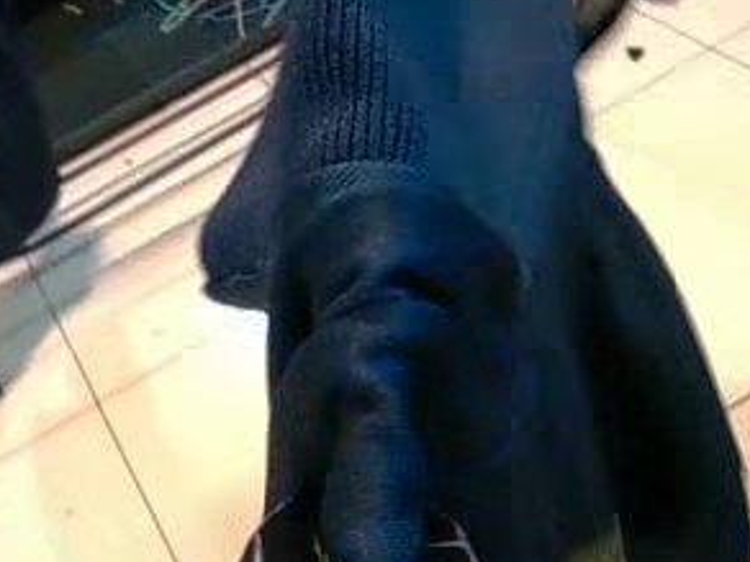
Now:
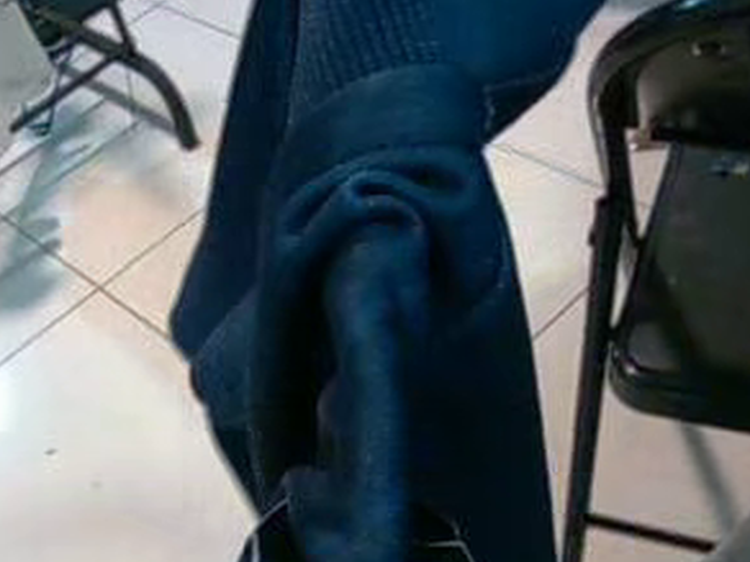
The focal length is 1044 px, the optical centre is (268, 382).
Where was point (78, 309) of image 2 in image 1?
hidden
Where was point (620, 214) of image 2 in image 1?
out of view
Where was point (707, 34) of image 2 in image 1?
out of view
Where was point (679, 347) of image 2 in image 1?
out of view
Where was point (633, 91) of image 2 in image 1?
out of view
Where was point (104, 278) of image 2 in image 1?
hidden
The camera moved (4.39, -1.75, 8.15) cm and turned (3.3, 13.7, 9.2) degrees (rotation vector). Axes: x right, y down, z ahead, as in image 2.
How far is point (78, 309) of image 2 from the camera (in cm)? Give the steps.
Match in image 1: hidden, so can't triangulate
Depth ≈ 141.3 cm
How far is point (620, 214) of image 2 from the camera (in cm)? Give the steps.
Match in image 1: out of view, so can't triangulate
Depth ≈ 73.4 cm
